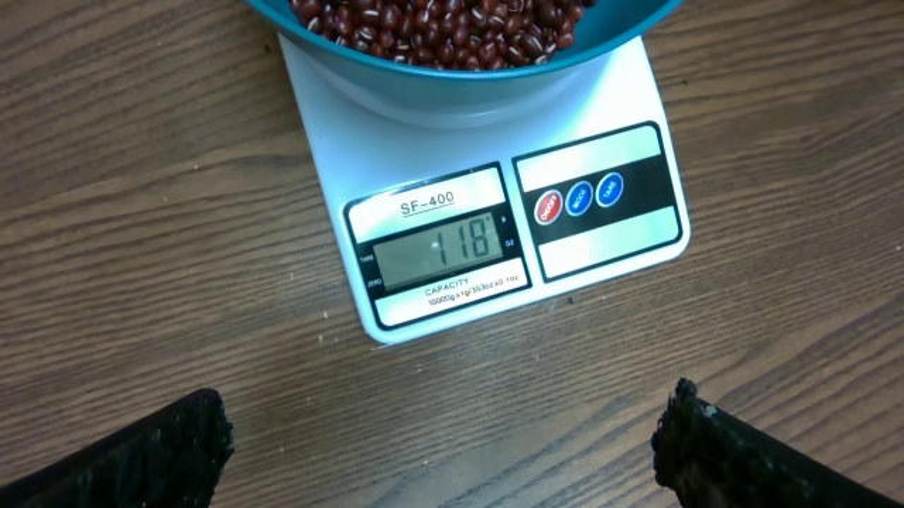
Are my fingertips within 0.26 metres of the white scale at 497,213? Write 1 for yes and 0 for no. 1
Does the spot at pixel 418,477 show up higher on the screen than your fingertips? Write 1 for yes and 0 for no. 0
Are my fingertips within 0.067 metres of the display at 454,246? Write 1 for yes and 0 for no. 0
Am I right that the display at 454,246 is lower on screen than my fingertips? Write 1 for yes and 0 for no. 0
